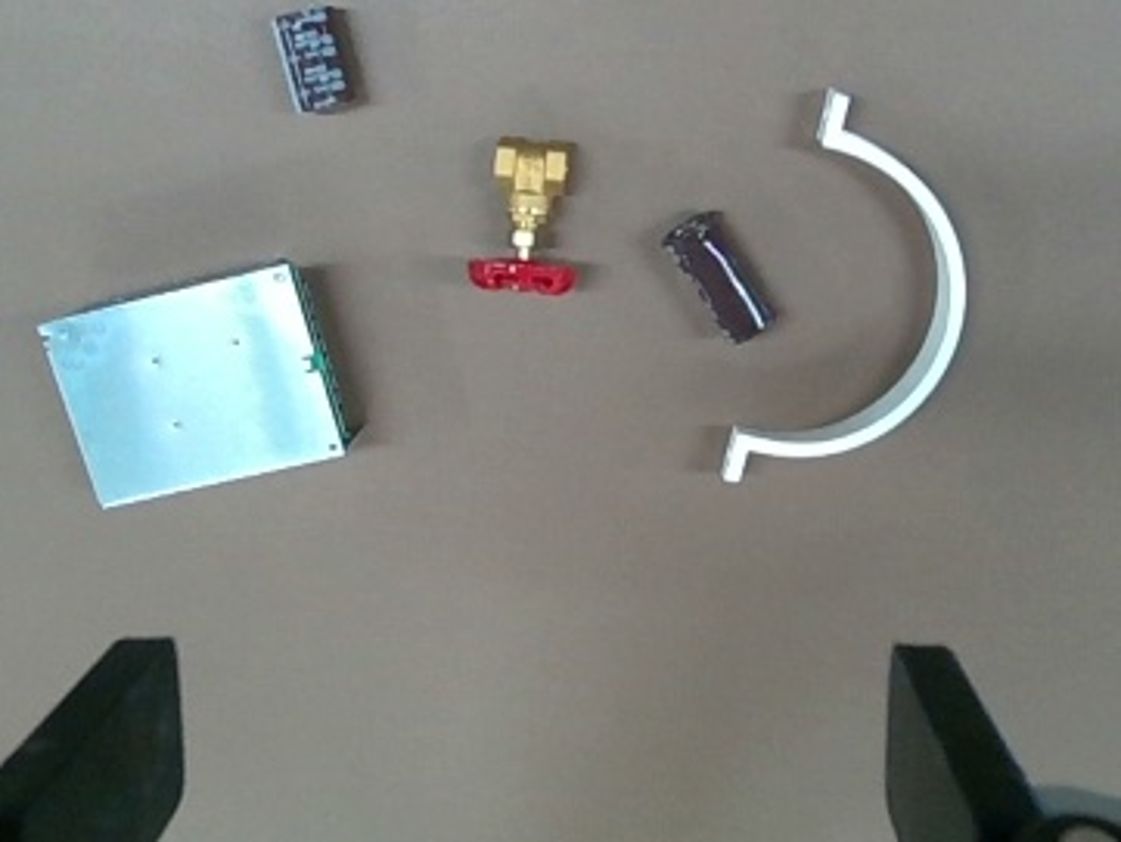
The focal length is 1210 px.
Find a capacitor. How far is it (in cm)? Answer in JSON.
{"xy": [718, 274], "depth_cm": 57.9}
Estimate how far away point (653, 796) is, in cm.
66.2
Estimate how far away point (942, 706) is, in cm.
13.2
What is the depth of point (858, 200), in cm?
59.4
